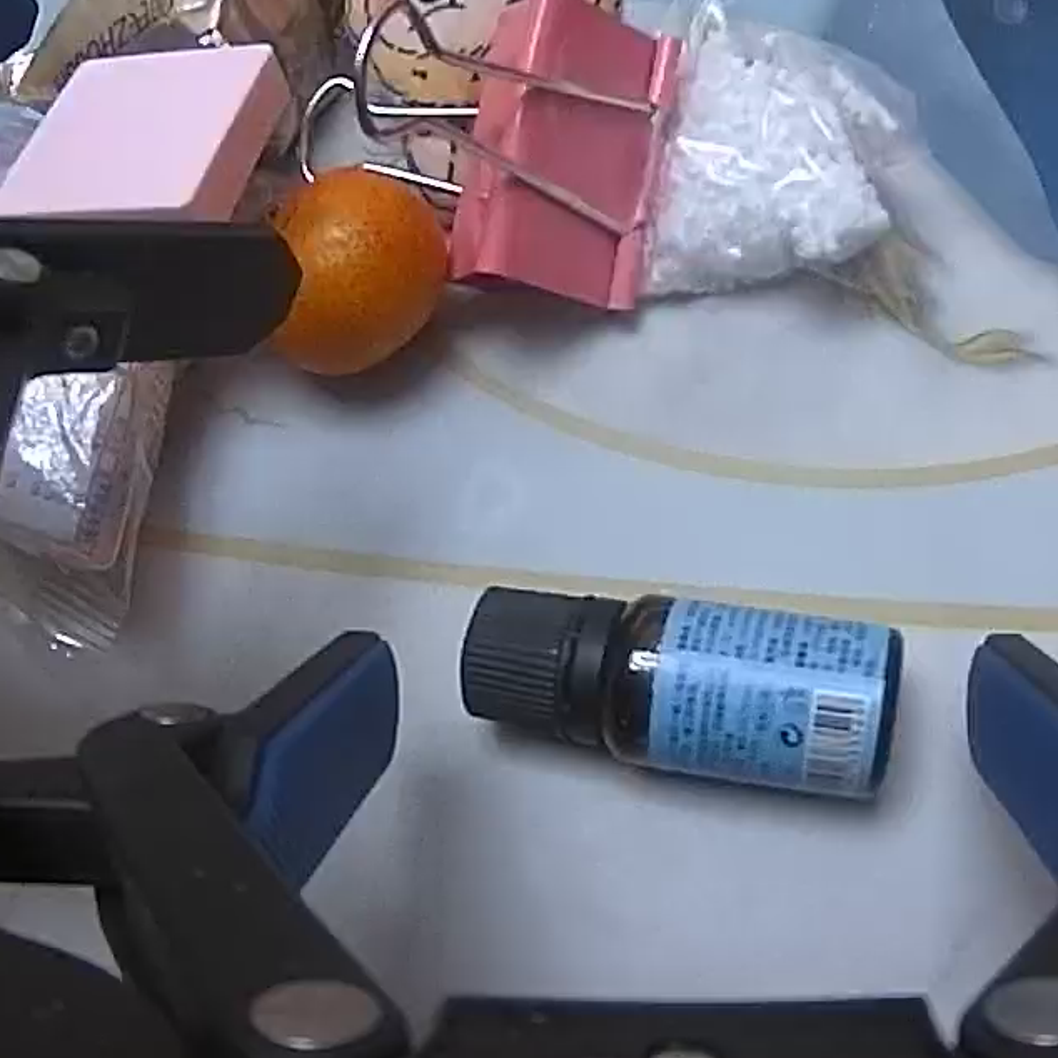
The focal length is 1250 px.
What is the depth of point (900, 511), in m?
0.199
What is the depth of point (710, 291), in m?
0.222
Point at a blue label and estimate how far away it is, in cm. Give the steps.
Pixel: (756, 698)
Opposite edges: (652, 681), (883, 714)
Span in pixels = √((883 - 652)² + (714 - 681)²) = 233 px
Real span ≈ 3.1 cm
Distance = focal length · real span / span in pixels = 1250 · 3.1 / 233 = 16.6 cm
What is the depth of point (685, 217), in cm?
21.5
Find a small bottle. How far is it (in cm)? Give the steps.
Pixel: (663, 683)
Opposite edges: (666, 770), (691, 600)
Span in pixels = √((691 - 666)² + (770 - 600)²) = 172 px
Real span ≈ 2.4 cm
Distance = focal length · real span / span in pixels = 1250 · 2.4 / 172 = 17.4 cm
